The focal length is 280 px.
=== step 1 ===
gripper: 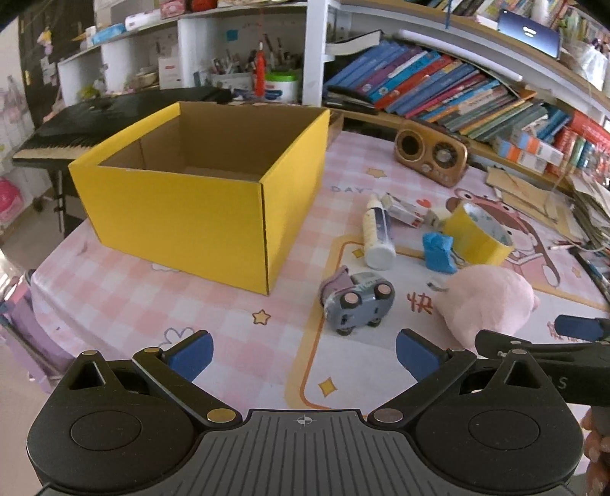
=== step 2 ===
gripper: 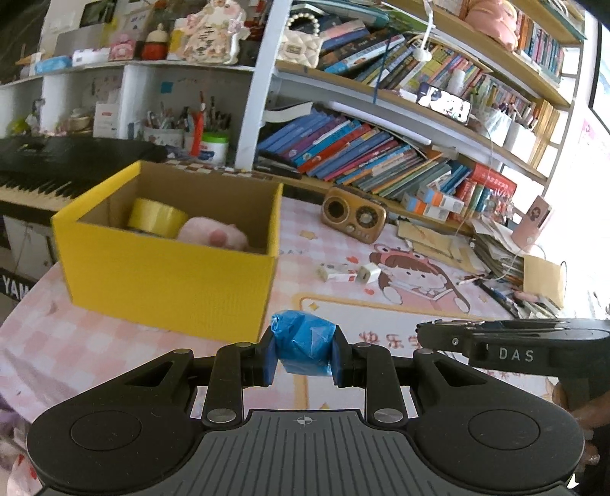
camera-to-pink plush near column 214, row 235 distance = 32.2 cm
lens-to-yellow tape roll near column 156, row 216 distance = 33.8 cm
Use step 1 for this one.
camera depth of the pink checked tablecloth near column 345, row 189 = 39.4 cm
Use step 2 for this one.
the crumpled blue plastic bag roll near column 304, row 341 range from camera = 11.9 cm
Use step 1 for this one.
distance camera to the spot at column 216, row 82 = 70.4 cm
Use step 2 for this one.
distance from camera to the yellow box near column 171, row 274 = 23.3 cm
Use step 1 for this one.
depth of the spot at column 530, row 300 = 19.2 cm
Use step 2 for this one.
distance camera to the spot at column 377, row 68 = 59.2 cm
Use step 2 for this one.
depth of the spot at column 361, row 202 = 54.9 cm
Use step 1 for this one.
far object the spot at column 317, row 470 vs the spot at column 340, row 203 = the spot at column 340, row 203
